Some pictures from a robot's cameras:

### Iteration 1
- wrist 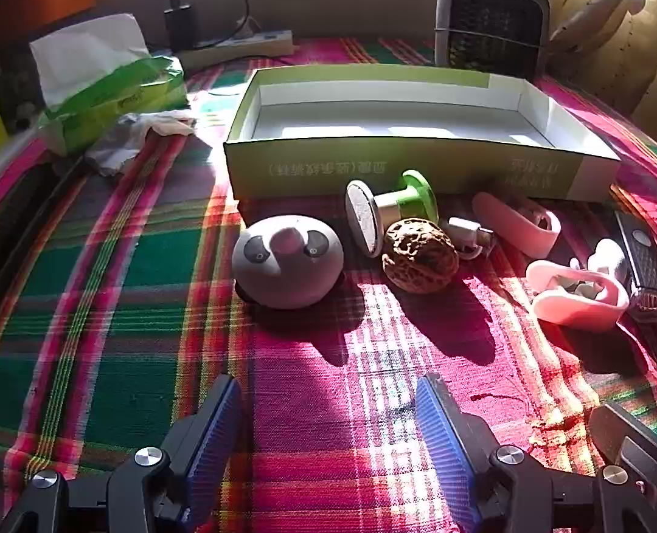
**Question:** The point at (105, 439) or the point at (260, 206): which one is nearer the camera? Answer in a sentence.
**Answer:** Weighing the point at (105, 439) against the point at (260, 206) for camera distance, the nearer is the point at (105, 439).


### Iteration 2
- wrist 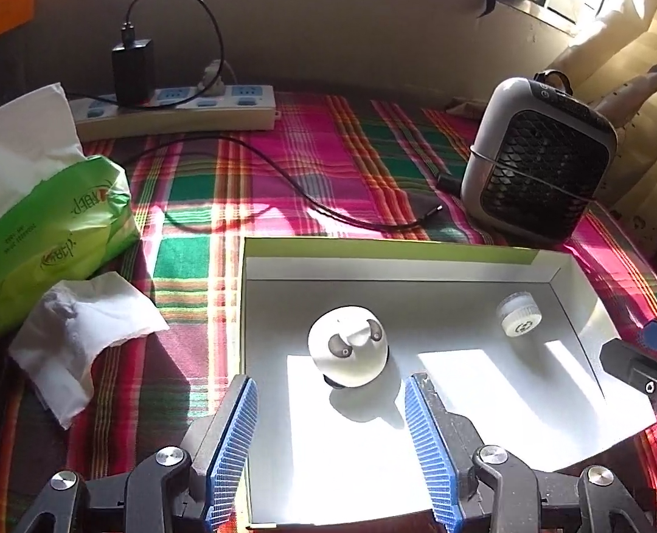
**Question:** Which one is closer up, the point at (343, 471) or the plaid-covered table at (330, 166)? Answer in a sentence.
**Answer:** Of the point at (343, 471) and the plaid-covered table at (330, 166), the camera is closer to the point at (343, 471).

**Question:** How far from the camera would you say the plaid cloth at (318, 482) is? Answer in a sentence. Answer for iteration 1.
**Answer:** Looking through the camera, the plaid cloth at (318, 482) is about 99 mm away.

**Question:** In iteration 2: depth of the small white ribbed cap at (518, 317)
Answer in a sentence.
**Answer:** The camera is separated from the small white ribbed cap at (518, 317) by 207 mm.


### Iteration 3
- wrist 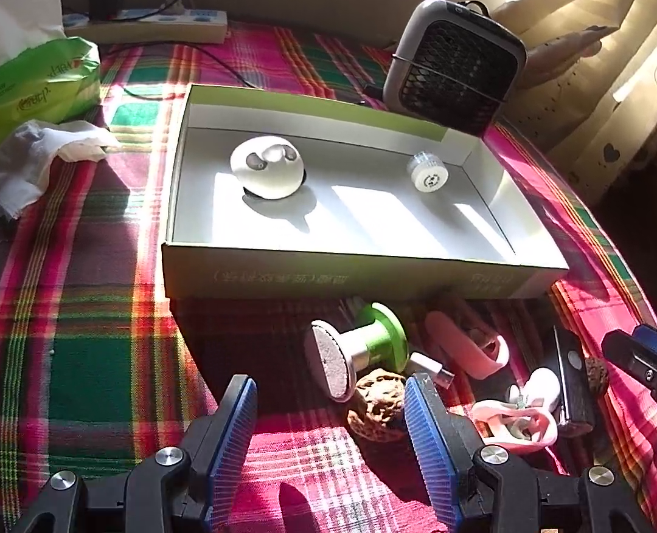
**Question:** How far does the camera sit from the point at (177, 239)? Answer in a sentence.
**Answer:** From where the picture was taken, the point at (177, 239) is about 174 mm away.

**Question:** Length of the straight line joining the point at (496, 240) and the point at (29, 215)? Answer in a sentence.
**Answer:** The actual distance between the point at (496, 240) and the point at (29, 215) is close to 307 mm.


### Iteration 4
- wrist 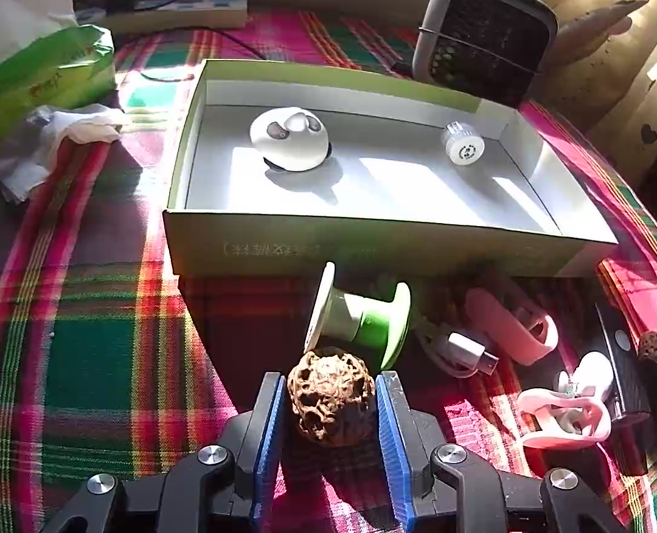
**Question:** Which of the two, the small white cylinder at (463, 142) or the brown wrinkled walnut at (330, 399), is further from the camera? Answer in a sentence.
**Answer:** Of the pair the small white cylinder at (463, 142) and the brown wrinkled walnut at (330, 399), the one farther out is the small white cylinder.

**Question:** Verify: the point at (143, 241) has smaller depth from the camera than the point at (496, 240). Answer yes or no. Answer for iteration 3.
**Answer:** Yes.

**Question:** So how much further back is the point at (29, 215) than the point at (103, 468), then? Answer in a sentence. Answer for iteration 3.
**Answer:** How much farther the point at (29, 215) is than the point at (103, 468) from the camera: 53 mm.

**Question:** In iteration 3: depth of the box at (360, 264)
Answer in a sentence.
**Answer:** From where the picture was taken, the box at (360, 264) is about 160 mm away.

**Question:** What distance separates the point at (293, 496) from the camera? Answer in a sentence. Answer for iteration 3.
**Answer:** The point at (293, 496) has a depth from the camera of 120 mm.

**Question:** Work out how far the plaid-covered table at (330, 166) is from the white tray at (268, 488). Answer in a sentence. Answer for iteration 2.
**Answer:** In the real scene, the plaid-covered table at (330, 166) and the white tray at (268, 488) are separated by 268 mm, point to point.

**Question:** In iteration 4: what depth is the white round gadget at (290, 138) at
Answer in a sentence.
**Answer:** The depth of the white round gadget at (290, 138) is 189 mm.

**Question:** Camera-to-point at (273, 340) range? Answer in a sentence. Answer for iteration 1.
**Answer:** The distance between the lens and the point at (273, 340) is 137 mm.

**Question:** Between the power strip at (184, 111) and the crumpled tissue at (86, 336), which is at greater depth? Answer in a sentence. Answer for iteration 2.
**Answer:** Of the power strip at (184, 111) and the crumpled tissue at (86, 336), the more remote from the camera is the power strip.

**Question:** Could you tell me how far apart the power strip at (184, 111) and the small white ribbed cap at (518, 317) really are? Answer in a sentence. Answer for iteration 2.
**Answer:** The 3D distance between the power strip at (184, 111) and the small white ribbed cap at (518, 317) comes to 339 mm.

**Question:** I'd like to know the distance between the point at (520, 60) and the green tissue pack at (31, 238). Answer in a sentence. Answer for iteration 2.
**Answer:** The distance of the point at (520, 60) from the green tissue pack at (31, 238) is about 679 mm.

